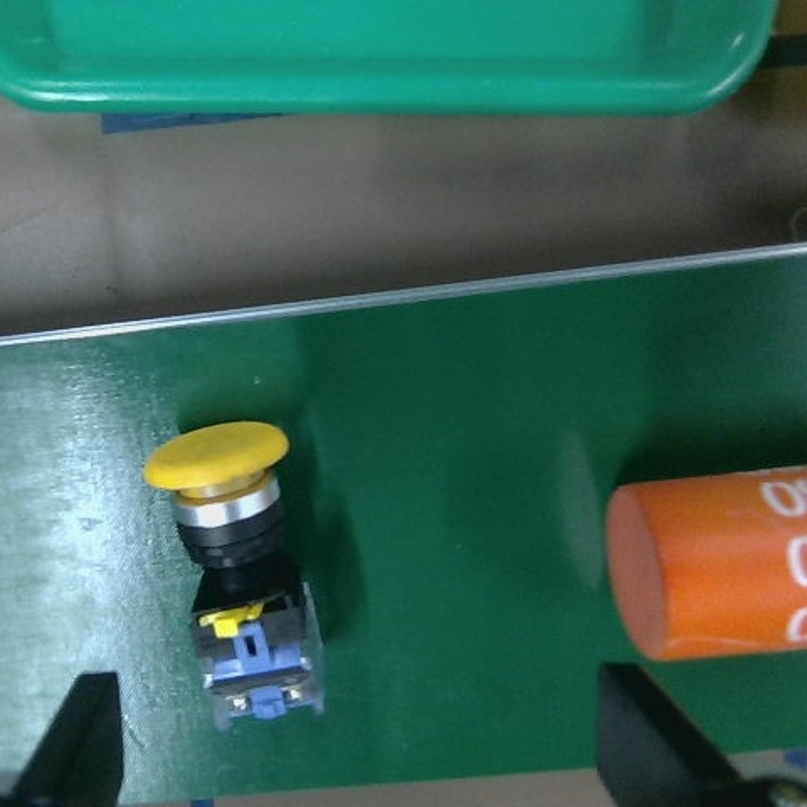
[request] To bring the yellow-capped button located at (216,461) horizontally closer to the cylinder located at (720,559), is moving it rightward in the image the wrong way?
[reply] no
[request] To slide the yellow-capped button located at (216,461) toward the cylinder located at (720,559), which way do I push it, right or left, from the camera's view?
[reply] right
